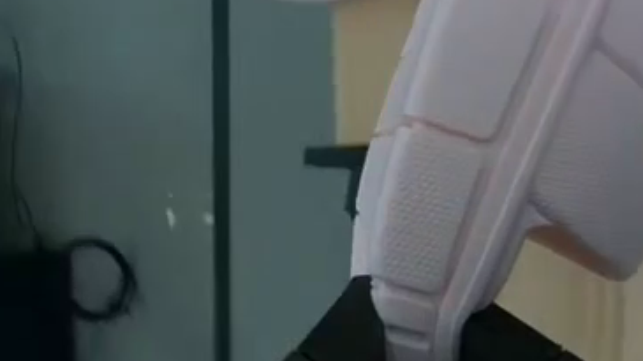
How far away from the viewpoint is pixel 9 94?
2.485 metres

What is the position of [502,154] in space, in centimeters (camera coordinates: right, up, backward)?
(2.5, 0.4, -7.8)

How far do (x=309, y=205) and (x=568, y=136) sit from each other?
153.8cm

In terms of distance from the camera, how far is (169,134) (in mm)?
1934

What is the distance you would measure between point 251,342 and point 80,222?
913mm

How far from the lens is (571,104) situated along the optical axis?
0.077 m

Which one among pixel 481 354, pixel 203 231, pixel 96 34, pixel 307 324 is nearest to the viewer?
pixel 481 354

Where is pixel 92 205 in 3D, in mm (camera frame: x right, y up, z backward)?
(-849, -94, -2178)

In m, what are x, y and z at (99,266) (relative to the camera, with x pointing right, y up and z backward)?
(-0.808, -0.317, -2.126)

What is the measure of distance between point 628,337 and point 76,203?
217.2cm

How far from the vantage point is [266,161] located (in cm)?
170.0

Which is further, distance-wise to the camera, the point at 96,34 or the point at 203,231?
the point at 96,34

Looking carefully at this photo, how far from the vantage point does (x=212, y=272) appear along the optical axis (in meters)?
1.834

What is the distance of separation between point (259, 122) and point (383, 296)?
1.648 m

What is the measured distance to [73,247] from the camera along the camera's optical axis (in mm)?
2202

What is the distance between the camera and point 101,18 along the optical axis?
212.7cm

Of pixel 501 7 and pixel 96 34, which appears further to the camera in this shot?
pixel 96 34

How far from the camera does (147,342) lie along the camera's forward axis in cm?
202.7

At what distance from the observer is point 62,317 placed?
7.351ft

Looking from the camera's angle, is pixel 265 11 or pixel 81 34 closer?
pixel 265 11

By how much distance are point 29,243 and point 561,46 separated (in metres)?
2.677

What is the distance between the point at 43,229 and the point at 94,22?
85.9 cm

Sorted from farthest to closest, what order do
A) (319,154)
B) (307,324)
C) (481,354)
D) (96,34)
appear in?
(96,34) > (307,324) > (319,154) > (481,354)
